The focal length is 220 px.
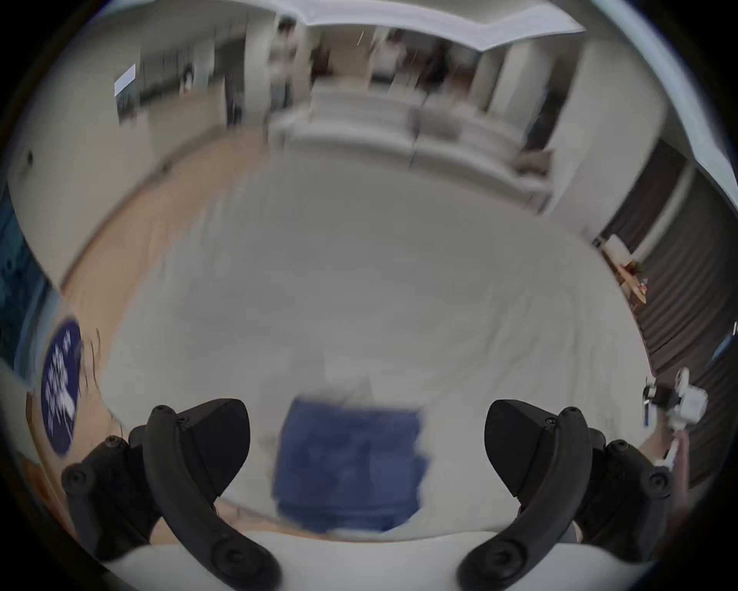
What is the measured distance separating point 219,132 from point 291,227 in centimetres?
413.5

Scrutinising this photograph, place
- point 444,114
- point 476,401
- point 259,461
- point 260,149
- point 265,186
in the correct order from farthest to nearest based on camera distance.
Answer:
point 260,149 → point 444,114 → point 265,186 → point 476,401 → point 259,461

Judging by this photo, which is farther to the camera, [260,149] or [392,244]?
[260,149]

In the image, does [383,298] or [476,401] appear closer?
[476,401]

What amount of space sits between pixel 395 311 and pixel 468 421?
0.831 feet

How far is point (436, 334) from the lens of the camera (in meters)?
0.414

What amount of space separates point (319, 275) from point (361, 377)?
231 mm

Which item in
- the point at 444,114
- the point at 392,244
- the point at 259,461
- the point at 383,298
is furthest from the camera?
the point at 444,114

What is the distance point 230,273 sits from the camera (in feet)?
1.413

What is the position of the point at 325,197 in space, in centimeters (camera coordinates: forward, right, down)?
(65.3, -14.2, -32.2)

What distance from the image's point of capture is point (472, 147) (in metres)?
1.742

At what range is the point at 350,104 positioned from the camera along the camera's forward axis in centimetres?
164.9

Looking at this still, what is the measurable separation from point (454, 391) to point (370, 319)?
208 millimetres

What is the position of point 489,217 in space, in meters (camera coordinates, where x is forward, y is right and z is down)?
(0.768, 0.488, -0.320)

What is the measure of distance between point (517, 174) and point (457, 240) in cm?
185.0

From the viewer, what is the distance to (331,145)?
5.076ft

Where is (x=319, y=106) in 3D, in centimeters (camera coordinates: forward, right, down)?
(167.5, -51.5, -199.1)

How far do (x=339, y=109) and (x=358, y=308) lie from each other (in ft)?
7.643

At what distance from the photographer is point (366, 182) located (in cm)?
75.8

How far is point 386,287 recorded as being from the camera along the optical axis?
0.465 m

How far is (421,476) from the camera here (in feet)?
0.819

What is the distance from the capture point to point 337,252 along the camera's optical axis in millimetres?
508

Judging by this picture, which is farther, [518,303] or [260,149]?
[260,149]
